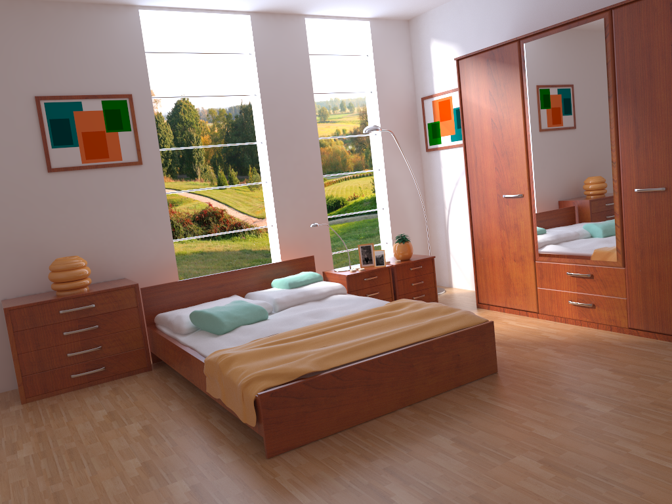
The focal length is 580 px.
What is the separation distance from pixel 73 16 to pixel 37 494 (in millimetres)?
3164

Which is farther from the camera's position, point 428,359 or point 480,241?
point 480,241

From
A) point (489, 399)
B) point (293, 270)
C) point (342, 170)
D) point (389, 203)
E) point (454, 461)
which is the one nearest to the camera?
point (454, 461)

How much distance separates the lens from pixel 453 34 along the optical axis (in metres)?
5.13

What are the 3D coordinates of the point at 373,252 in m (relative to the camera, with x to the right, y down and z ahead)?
(0.30, 0.01, 4.78)

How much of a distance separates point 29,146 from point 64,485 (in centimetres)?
243

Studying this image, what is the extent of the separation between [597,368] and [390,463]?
4.73ft

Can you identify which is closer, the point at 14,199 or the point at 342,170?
the point at 14,199

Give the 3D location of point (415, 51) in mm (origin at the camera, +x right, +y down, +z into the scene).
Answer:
(763, -1919, 5570)

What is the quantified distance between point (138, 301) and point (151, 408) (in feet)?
3.00

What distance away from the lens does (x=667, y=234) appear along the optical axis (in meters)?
3.35

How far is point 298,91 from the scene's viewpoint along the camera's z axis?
5002 mm

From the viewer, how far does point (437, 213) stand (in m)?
5.68

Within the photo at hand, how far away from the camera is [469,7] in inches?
194

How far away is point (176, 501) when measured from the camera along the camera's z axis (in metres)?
2.28

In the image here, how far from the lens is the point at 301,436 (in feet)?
8.59

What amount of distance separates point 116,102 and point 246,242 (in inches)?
118

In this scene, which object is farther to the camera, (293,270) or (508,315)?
(293,270)

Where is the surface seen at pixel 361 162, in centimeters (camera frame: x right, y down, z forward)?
(33, -113, 735)

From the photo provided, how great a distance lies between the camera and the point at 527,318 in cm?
428

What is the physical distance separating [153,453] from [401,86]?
161 inches

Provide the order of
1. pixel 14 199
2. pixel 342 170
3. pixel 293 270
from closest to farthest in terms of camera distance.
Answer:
1. pixel 14 199
2. pixel 293 270
3. pixel 342 170

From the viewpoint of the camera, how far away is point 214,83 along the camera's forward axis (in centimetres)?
672
